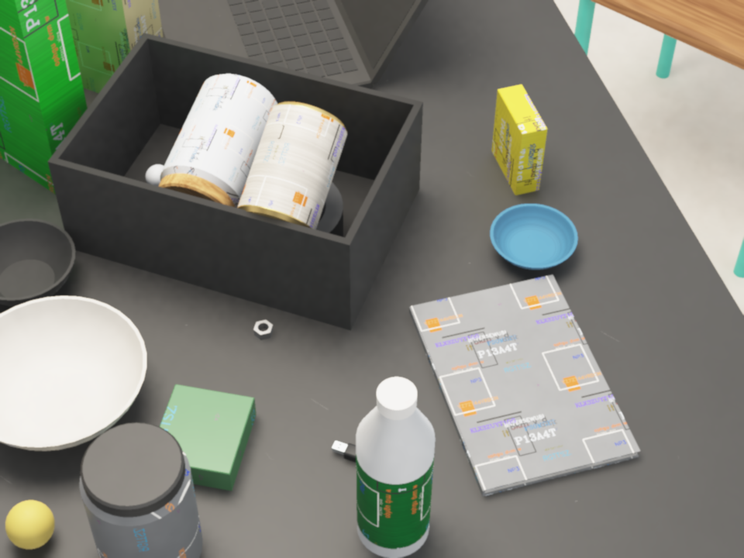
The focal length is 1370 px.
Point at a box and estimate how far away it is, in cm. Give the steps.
Pixel: (210, 432)
Endpoints: (161, 421), (244, 447)
Size in pixels = √((244 − 161)² + (447 − 421)²) = 87 px
Physical size ≈ 7.7 cm
Depth = focal length × physical size / size in pixels = 1370 × 7.7 / 87 = 121.3 cm
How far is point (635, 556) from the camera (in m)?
1.14
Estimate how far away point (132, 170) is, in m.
1.44
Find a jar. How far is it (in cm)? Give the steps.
Pixel: (219, 140)
Endpoints: (184, 125), (256, 152)
Size in pixels = √((256 − 184)² + (152 − 125)²) = 77 px
Physical size ≈ 7.3 cm
Depth = focal length × physical size / size in pixels = 1370 × 7.3 / 77 = 129.9 cm
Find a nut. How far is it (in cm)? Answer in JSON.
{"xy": [263, 325], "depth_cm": 129.7}
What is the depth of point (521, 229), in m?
1.38
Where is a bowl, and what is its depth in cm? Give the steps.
Pixel: (533, 236)
Endpoints: (490, 236), (576, 236)
Size in pixels = 576 − 490 = 86 px
Physical size ≈ 8.5 cm
Depth = focal length × physical size / size in pixels = 1370 × 8.5 / 86 = 135.4 cm
